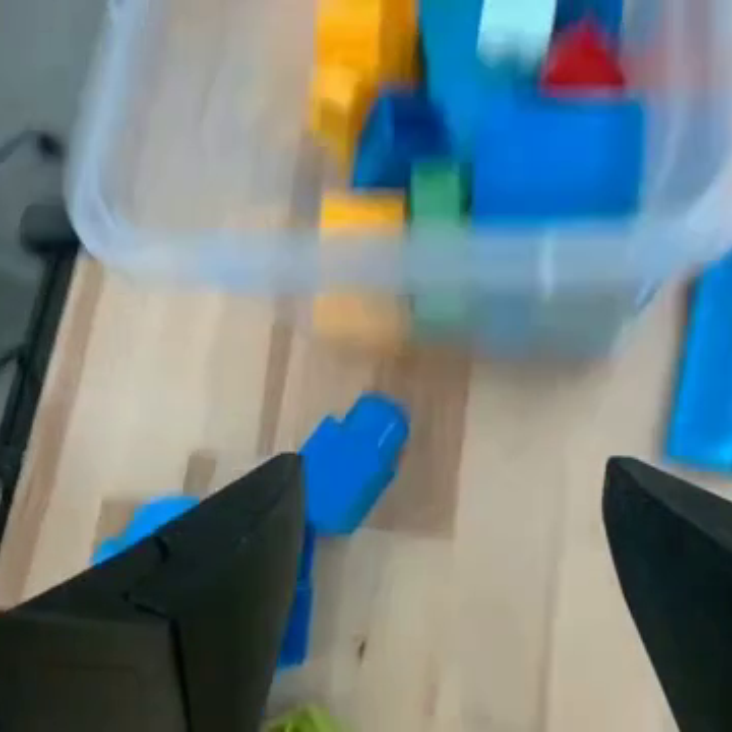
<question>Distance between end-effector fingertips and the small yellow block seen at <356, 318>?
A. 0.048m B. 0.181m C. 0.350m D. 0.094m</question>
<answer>B. 0.181m</answer>
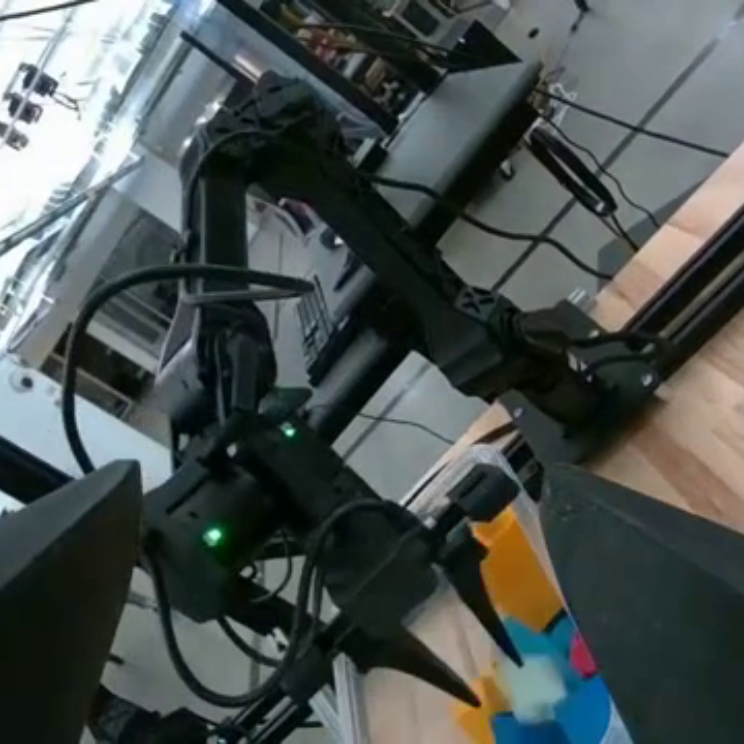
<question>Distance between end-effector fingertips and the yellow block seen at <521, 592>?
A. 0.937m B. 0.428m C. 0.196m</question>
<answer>B. 0.428m</answer>
